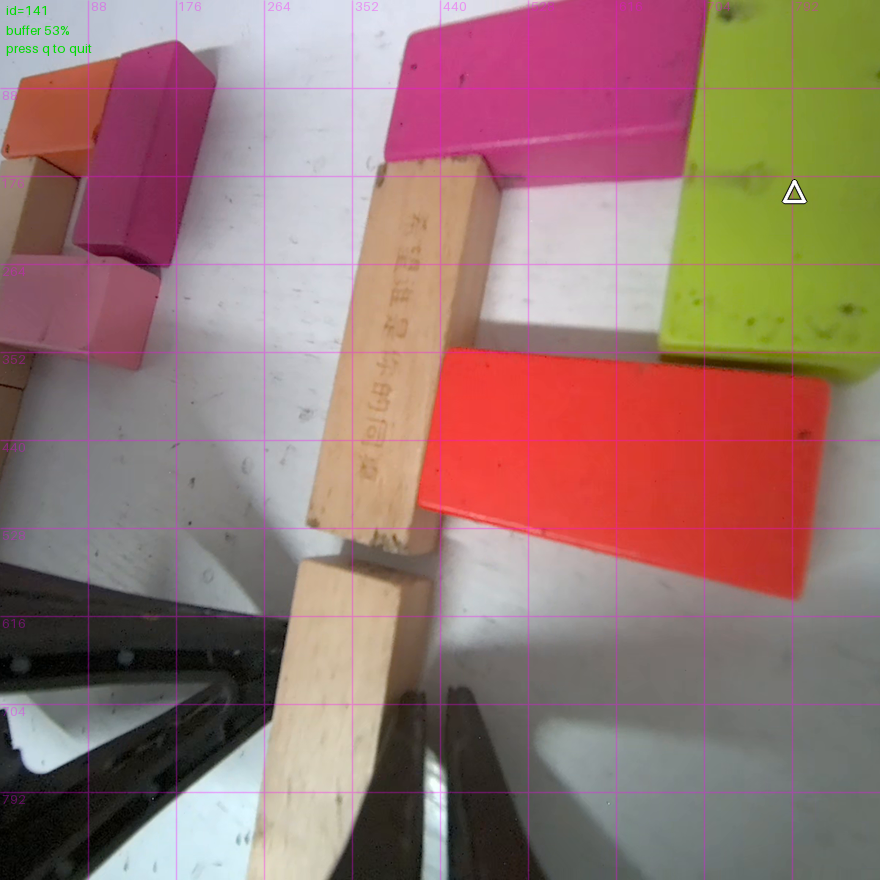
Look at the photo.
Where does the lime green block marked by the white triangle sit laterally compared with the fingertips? right 2.2 inches
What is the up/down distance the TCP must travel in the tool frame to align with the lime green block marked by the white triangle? up 3.4 inches
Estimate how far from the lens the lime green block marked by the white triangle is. 3.0 inches
